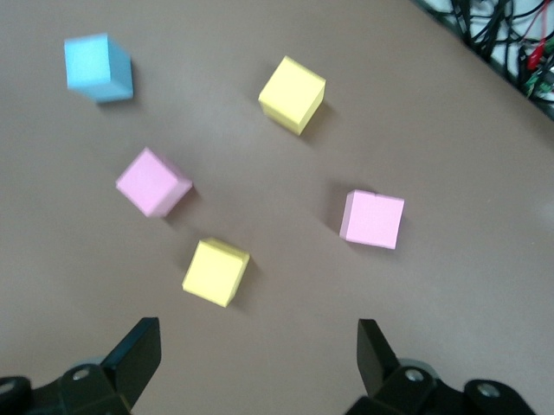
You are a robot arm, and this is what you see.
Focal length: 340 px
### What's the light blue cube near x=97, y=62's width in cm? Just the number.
8.3

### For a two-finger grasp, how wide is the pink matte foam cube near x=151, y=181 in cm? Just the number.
7.9

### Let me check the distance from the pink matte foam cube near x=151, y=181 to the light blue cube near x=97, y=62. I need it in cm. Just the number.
17.4

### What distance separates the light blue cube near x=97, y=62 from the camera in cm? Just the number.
43.6

